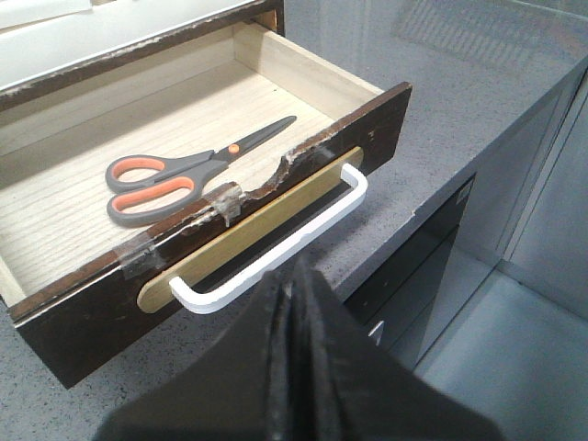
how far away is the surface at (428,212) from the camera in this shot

roughly 54.8 centimetres

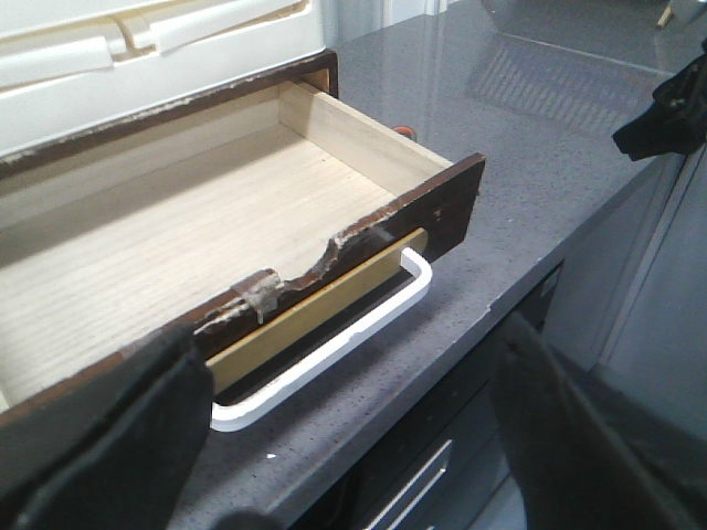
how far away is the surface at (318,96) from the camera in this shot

roughly 47.2 centimetres

